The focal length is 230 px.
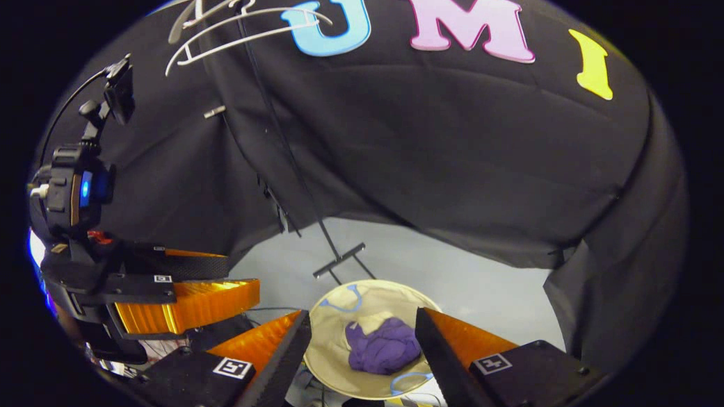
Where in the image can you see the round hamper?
(329,350)

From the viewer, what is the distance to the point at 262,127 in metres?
0.889

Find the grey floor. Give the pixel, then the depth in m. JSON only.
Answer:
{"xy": [489, 287], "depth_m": 0.894}

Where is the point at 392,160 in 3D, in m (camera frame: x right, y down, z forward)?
(0.115, -0.184, 0.816)

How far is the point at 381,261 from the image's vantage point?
105.1 cm

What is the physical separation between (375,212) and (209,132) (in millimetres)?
957

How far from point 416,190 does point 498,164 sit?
0.355 m

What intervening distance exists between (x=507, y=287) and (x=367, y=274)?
2.421 ft

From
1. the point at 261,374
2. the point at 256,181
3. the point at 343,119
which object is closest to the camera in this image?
the point at 261,374

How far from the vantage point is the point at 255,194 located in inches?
44.14

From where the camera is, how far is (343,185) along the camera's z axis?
41.70 inches

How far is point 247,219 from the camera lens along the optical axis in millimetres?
1154

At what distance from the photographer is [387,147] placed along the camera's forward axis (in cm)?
77.8

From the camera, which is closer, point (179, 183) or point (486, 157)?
point (486, 157)

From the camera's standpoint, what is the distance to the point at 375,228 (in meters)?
1.197

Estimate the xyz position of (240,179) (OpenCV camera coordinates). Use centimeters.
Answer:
(-63.2, -15.2, 103.3)

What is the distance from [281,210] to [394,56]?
106.6cm

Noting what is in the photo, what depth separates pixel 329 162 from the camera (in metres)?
0.967

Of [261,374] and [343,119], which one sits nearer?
[261,374]
